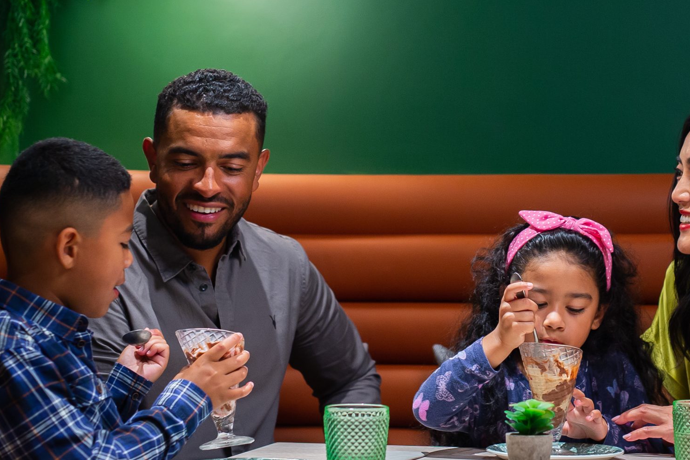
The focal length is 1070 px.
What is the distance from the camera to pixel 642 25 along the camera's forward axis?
3.60 metres

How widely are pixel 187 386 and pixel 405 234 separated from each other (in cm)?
145

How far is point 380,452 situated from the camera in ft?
6.17

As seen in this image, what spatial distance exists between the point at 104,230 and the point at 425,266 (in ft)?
4.57

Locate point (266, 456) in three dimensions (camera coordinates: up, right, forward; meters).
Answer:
(-0.47, -0.16, 2.23)

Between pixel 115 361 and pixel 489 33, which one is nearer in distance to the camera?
pixel 115 361

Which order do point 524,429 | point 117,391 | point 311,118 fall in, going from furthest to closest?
1. point 311,118
2. point 117,391
3. point 524,429

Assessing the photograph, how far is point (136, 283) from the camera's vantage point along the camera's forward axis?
276 centimetres

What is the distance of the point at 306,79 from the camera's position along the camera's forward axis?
12.9ft

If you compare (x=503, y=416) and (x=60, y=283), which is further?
(x=503, y=416)

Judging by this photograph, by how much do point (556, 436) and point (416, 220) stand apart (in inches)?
49.7

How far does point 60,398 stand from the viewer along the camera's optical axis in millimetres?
1966

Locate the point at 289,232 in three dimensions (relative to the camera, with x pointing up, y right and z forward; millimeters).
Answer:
(-6, -177, 3494)

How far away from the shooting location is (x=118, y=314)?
2.68m

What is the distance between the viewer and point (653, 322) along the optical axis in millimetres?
2818

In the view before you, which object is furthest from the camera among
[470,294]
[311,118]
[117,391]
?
[311,118]

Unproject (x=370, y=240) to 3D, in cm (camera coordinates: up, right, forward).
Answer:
(-3, 8, 345)

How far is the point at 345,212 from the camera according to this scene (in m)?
3.47

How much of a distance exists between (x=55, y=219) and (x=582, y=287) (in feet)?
4.19

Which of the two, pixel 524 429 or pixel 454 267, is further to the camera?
pixel 454 267

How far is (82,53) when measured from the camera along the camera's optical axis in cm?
411

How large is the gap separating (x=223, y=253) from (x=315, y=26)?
51.1 inches

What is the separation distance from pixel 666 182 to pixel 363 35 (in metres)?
1.25
